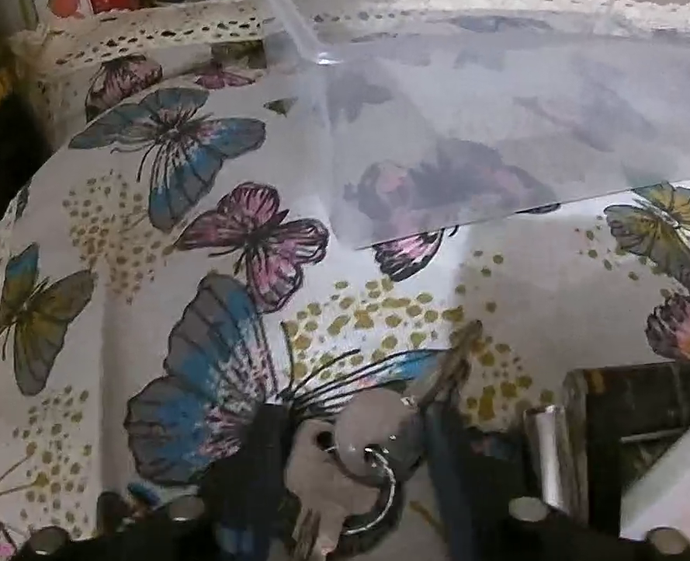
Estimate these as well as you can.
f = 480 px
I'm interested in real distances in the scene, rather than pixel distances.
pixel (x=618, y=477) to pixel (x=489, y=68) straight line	11.2 cm
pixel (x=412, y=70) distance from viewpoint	10.8 cm
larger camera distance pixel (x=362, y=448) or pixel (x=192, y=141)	pixel (x=192, y=141)
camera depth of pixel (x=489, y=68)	11.3 cm
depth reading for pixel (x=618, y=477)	9.9 cm
